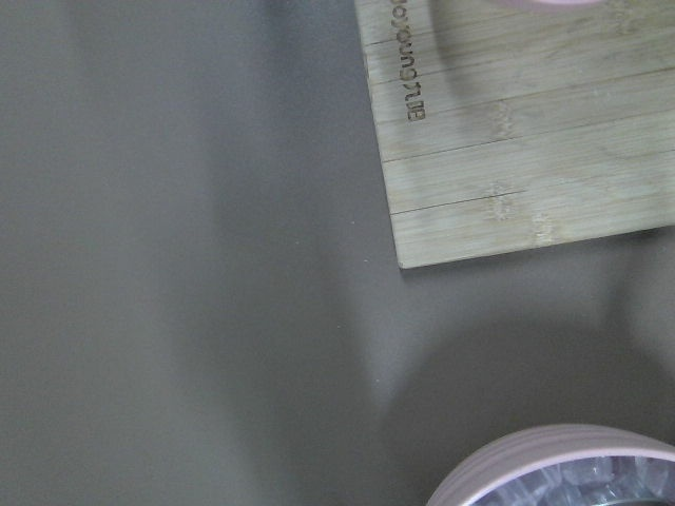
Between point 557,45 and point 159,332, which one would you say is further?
point 159,332

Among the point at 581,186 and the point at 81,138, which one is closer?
the point at 581,186

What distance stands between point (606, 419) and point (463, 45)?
245 mm

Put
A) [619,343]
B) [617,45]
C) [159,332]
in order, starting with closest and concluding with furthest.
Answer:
[617,45], [619,343], [159,332]

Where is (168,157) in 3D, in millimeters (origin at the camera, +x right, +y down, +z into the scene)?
(-110, -61, 316)

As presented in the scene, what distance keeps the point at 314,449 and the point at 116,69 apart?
11.03 inches

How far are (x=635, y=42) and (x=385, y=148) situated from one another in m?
0.15

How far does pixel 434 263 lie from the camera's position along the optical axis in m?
0.29

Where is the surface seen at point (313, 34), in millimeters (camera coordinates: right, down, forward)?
(-15, -134, 301)

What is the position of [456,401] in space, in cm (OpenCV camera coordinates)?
(7.5, 9.6, 31.3)

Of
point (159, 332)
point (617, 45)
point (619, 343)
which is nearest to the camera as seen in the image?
point (617, 45)

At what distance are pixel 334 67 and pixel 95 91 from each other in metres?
0.16

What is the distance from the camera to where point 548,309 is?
303mm

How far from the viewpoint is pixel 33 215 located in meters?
0.33

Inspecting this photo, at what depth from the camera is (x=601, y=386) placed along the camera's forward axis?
0.999 ft

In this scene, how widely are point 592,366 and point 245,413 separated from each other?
225 mm

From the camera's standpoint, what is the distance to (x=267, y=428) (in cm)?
32.6

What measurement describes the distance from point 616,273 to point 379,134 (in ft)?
0.55

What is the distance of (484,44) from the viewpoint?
277 mm

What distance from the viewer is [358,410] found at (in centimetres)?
31.9

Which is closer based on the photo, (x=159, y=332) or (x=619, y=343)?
(x=619, y=343)

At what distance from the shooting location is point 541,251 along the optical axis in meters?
0.30

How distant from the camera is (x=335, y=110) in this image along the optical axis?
0.30m
